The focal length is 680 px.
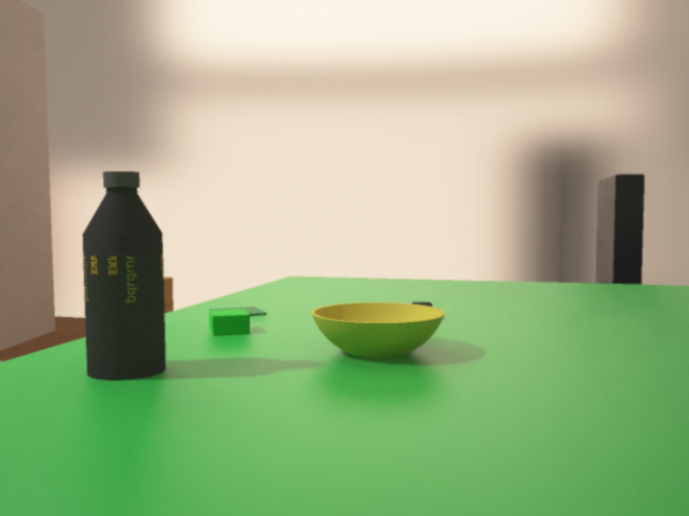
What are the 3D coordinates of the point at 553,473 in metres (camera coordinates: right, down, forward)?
(0.110, 0.114, 0.365)

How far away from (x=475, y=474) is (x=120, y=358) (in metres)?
0.317

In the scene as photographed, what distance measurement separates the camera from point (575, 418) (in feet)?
1.505

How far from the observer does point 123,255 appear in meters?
0.547

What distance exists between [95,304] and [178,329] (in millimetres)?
237

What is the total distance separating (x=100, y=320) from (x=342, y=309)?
254mm

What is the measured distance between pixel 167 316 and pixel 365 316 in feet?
0.983

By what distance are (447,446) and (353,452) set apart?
0.185ft

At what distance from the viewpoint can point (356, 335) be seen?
0.610 metres

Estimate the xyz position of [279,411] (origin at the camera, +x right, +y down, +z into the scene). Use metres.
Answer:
(-0.045, 0.106, 0.472)

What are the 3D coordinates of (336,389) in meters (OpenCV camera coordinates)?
(-0.006, 0.102, 0.528)

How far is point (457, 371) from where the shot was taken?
0.589 m

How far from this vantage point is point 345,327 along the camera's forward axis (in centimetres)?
61.0

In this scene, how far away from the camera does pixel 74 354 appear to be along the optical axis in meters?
0.652

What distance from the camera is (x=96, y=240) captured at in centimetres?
54.7

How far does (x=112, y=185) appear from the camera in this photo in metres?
0.560

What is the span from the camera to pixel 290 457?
1.263ft

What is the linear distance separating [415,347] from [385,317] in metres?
0.088
